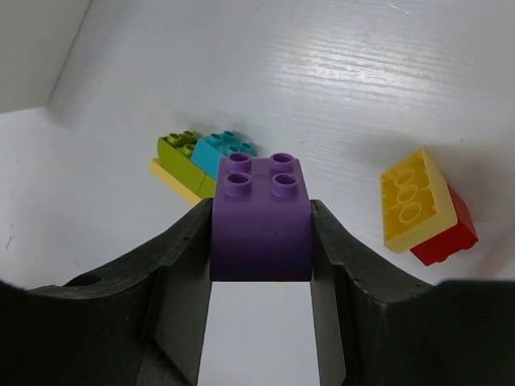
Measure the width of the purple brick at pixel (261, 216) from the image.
31 mm.

